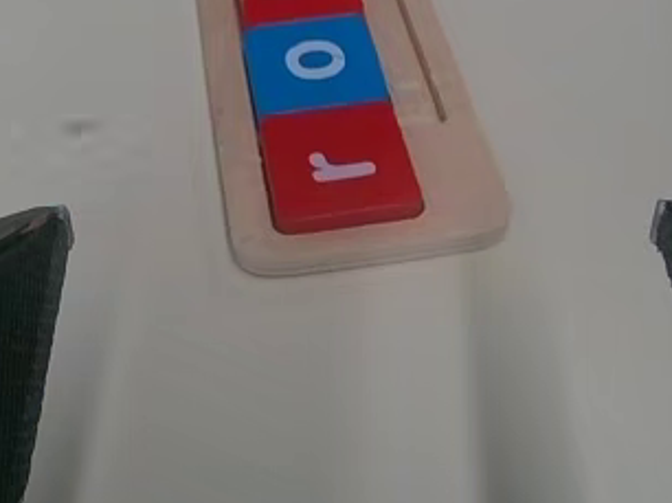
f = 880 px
I'm curious how wide the blue block at (319, 62) is. Use centimeters. Leave out the unit.
3.2
Tell me the distance between the camera and the blue block at (319, 62). Use centimeters. Leave out the unit.
21.4
What's the distance from my viewpoint to the wooden tray? Use centimeters. Leave out the unit.
19.3
